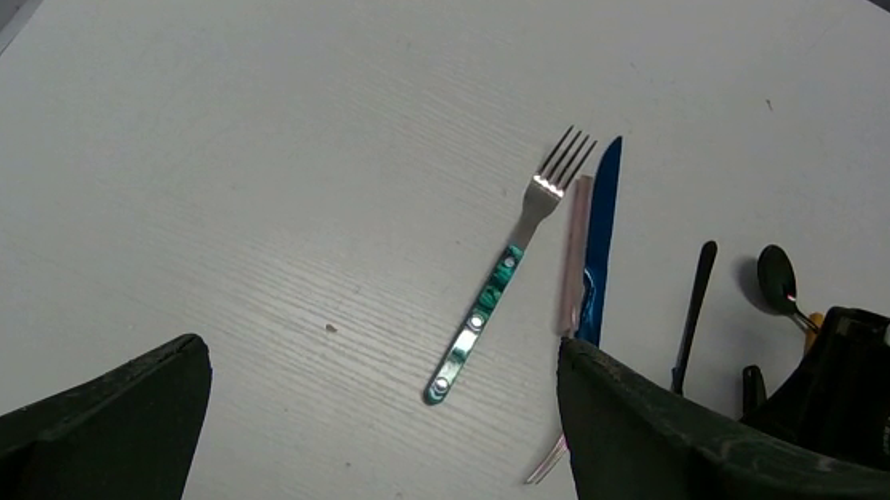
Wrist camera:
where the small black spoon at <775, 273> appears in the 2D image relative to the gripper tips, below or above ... above
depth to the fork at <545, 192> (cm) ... 43.6
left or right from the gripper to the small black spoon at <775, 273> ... right
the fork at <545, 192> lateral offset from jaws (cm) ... right 10.2
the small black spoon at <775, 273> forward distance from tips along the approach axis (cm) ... 20.1
